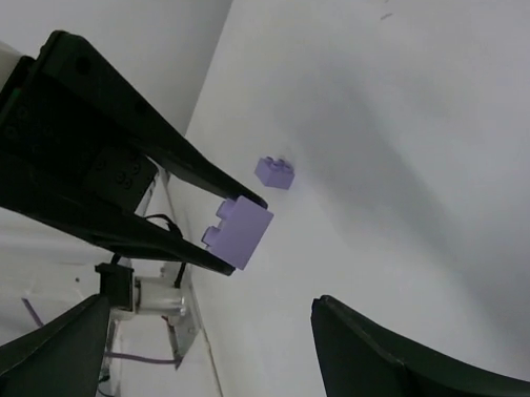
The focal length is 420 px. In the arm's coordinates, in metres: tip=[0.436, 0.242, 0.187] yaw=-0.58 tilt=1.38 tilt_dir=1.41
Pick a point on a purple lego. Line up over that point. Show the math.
Purple lego: at (232, 242)
Where the gripper would land: (527, 317)
Offset right in the picture ≈ -0.037 m
Offset up in the picture ≈ 0.034 m
Picture right, in the arm's axes = (cos(yaw), sin(yaw)) = (cos(-0.58), sin(-0.58)) = (0.836, -0.548)
Picture up, in the arm's axes = (-sin(yaw), cos(yaw)) = (0.548, 0.836)
Move = offset right * picture right + offset up * picture up = -0.037 * (0.836, -0.548) + 0.034 * (0.548, 0.836) = (-0.012, 0.049) m
New position = tip + move = (0.436, 0.242) + (-0.012, 0.049) = (0.424, 0.291) m
Length of the move = sqrt((-0.012)^2 + 0.049^2) = 0.050 m
Lined up already (within 0.02 m)? 0.050 >= 0.02, so no
